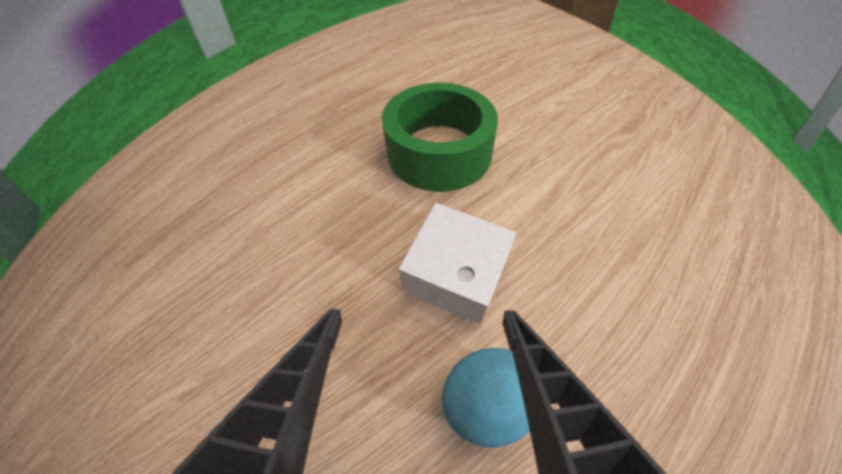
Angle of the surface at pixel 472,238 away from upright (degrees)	90°
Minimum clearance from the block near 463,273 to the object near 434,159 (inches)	1.6 in
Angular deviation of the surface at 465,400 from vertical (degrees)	50°
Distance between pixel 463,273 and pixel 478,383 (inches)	3.1 in
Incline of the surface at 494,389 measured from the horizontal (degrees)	10°
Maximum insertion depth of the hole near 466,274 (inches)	0.2 in
